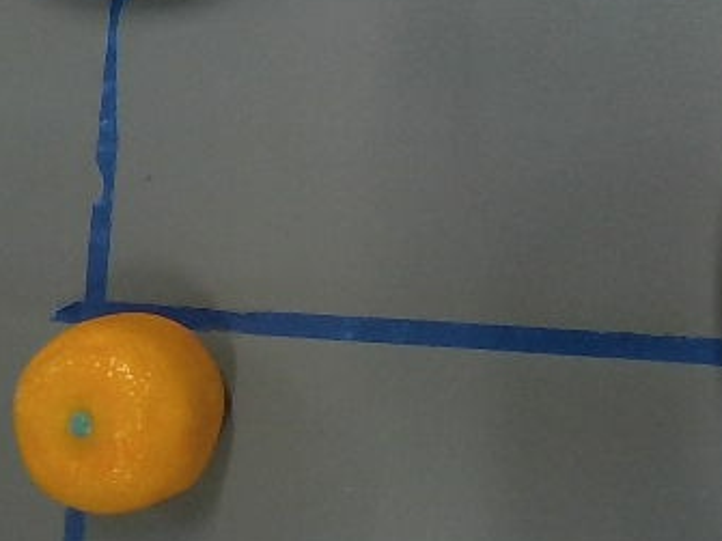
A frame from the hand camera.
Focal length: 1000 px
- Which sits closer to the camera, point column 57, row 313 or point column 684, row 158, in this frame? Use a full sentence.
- Of point column 57, row 313 and point column 684, row 158, the camera is closer to point column 684, row 158.
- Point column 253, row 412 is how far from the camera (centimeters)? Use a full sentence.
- The image puts point column 253, row 412 at a depth of 42 centimetres.
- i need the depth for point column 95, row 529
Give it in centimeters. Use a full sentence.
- Along the camera's viewing axis, point column 95, row 529 is 44 centimetres out.
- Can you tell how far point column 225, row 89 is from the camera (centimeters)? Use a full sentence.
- In camera coordinates, point column 225, row 89 has a depth of 42 centimetres.
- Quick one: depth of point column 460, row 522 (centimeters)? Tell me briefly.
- The depth at point column 460, row 522 is 39 centimetres.
